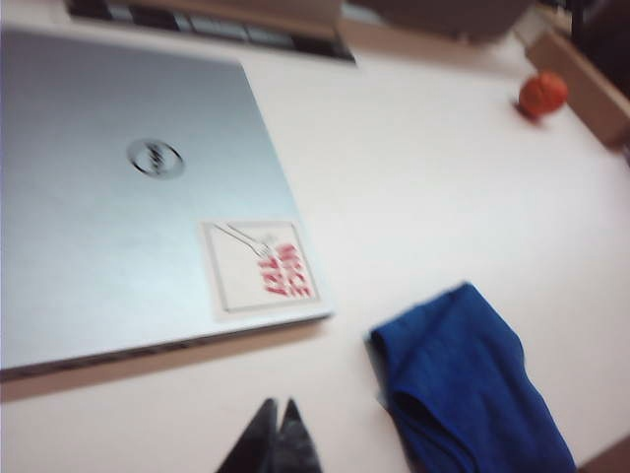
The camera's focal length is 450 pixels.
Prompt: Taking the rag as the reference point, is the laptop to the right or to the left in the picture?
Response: Left

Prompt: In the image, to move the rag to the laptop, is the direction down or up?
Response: Up

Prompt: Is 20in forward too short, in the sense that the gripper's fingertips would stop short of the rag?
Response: No

